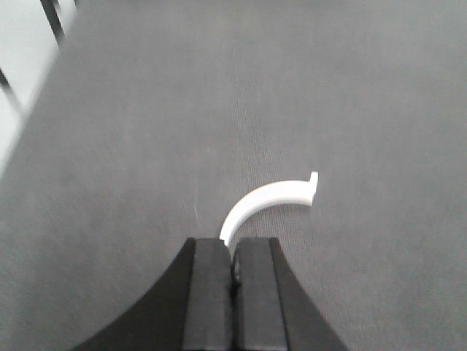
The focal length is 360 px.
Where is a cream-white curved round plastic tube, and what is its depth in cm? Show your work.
Pixel: (286, 191)
Edge pixels: (223, 225), (317, 181)
Size in the image = √((317 - 223)² + (225 - 181)²) = 104 px
Real size ≈ 12.4 cm
Distance = focal length · real size / size in the image = 360 · 12.4 / 104 = 42.9 cm
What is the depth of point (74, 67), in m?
0.557
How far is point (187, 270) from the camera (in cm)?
9.1
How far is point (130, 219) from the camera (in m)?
0.400
